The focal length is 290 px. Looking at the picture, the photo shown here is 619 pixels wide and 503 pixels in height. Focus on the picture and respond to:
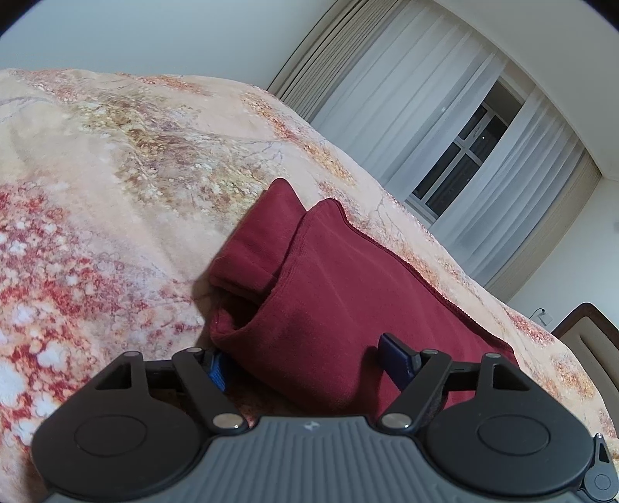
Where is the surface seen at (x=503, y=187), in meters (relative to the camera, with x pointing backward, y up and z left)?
(-2.131, 0.736, -1.752)

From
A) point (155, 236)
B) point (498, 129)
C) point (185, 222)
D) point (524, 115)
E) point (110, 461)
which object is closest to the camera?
point (110, 461)

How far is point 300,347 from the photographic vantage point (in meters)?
0.11

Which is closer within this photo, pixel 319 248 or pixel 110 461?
pixel 110 461

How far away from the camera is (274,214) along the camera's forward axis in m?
0.19

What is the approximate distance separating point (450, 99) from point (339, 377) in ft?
8.85

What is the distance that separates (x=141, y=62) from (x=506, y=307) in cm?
185.7

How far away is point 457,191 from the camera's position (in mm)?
2719

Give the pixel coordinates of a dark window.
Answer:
(460, 170)

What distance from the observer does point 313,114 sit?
7.452ft

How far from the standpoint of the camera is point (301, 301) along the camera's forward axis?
12.7 centimetres

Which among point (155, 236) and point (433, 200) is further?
point (433, 200)

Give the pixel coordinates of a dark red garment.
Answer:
(341, 294)

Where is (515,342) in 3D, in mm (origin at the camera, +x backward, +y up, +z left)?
(-559, -182, -499)

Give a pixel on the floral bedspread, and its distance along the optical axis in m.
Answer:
[97,201], 0.109 m

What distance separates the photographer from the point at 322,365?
113 millimetres

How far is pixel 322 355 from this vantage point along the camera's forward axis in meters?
0.12

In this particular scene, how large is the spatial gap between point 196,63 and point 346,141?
1440mm

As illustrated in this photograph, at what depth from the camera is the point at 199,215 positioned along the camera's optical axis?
16.7 centimetres

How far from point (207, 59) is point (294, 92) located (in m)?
1.04
